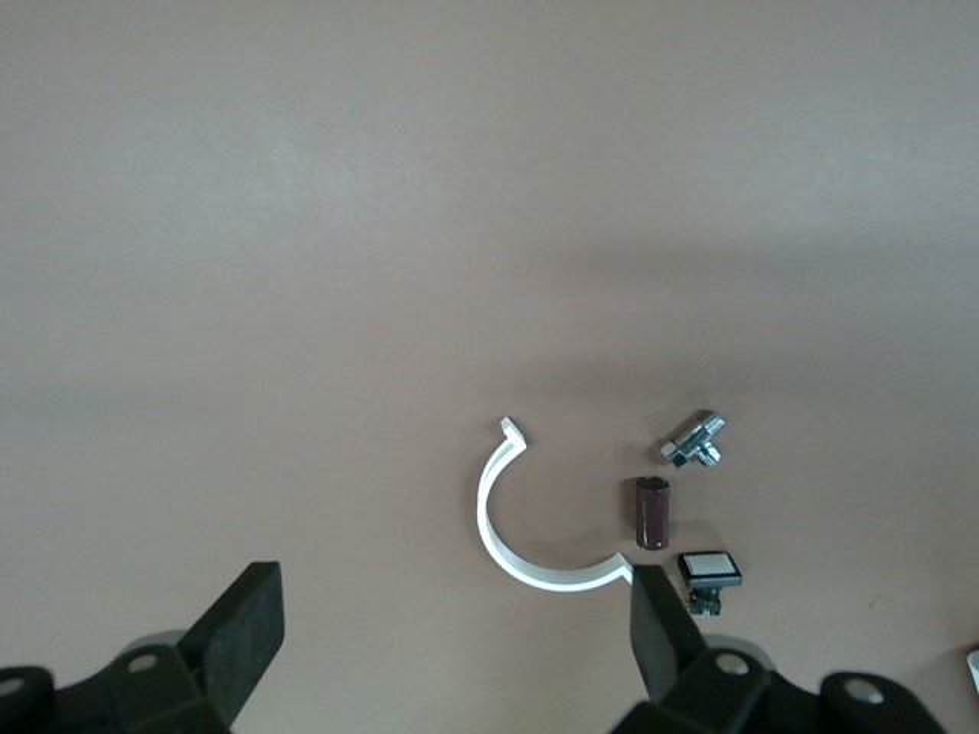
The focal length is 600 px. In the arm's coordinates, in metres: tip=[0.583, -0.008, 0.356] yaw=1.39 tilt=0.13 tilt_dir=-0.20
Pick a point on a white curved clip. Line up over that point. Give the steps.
White curved clip: pixel (600, 574)
Spot straight below the gripper: (483, 356)
Error right in the picture: about 0.104 m
Error up in the picture: about -0.207 m
Picture right, in the arm's axes = (cos(yaw), sin(yaw)) = (cos(1.39), sin(1.39)) = (0.180, 0.984)
Picture up, in the arm's axes = (-sin(yaw), cos(yaw)) = (-0.984, 0.180)
Move = error right * picture right + error up * picture up = 0.104 * (0.180, 0.984) + (-0.207) * (-0.984, 0.180) = (0.222, 0.065) m
New position = tip + move = (0.583, -0.008) + (0.222, 0.065) = (0.805, 0.057) m
Distance to move = sqrt(0.222^2 + 0.065^2) = 0.231 m
Lined up before the move (within 0.02 m)? 0.231 >= 0.02, so no
